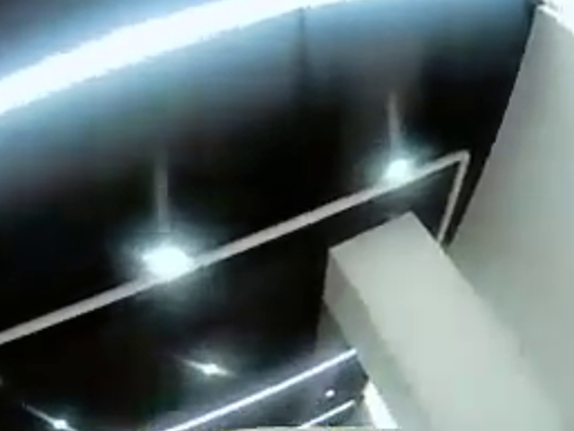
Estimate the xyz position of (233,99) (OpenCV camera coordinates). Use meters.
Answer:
(-0.231, -0.523, 2.075)

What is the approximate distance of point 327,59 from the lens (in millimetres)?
2111

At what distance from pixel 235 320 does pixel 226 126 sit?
1573 millimetres

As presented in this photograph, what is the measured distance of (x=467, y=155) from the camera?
2967mm

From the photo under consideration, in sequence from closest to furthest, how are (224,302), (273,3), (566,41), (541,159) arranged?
(273,3), (566,41), (541,159), (224,302)

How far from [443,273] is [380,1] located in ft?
5.292

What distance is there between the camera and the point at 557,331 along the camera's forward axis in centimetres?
265.7

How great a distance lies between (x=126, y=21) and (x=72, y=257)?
1347mm

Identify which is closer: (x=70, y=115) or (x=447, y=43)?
(x=70, y=115)

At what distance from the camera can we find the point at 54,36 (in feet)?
4.858

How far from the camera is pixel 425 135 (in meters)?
2.713

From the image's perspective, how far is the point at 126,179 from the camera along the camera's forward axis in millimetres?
2133

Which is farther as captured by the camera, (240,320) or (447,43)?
(240,320)

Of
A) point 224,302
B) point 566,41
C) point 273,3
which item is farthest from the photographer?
point 224,302

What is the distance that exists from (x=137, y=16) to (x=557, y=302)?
2.814 metres

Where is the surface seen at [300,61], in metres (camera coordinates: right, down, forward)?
(0.079, -0.696, 2.071)

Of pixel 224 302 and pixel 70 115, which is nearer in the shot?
pixel 70 115

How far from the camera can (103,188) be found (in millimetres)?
2118

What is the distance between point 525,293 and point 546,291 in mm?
204

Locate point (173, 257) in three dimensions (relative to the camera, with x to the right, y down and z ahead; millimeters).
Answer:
(-639, 241, 2596)

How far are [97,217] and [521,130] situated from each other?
2473 millimetres

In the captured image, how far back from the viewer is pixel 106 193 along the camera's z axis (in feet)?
7.013

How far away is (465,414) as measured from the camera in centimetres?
223.6
